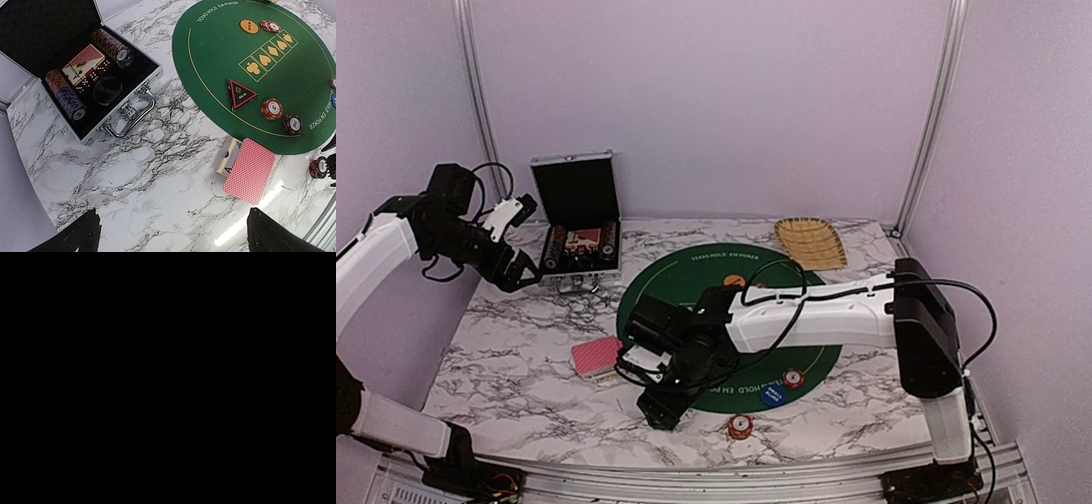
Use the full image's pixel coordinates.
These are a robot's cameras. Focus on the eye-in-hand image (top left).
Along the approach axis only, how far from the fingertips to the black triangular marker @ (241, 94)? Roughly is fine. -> Estimated 0.25 m.
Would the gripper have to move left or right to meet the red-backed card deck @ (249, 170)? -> Pretty sure it's right.
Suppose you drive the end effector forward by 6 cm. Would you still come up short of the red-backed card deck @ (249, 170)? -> yes
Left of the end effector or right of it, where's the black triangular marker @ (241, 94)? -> Looks like right.
